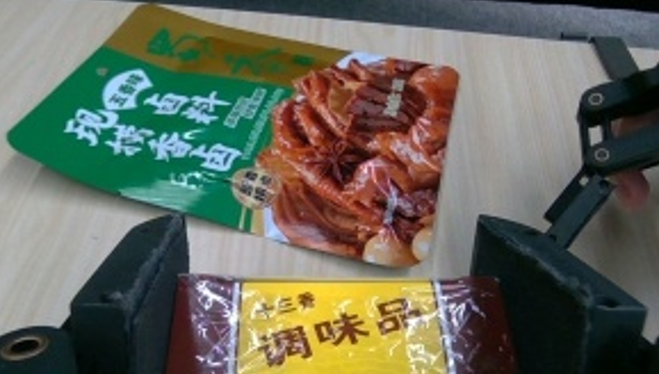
less depth (pixel <74, 183> vs pixel <14, 44>) - pixel <74, 183>
pixel <609, 204> observed depth - 28.5 centimeters
foreground pick, pixel <87, 327> vs pixel <420, 231> - pixel <87, 327>
pixel <619, 147> distance from lens - 19.3 centimeters
distance from camera to pixel <457, 236> - 26.4 centimeters
pixel <74, 183> to pixel <619, 147> straight line - 26.0 centimeters
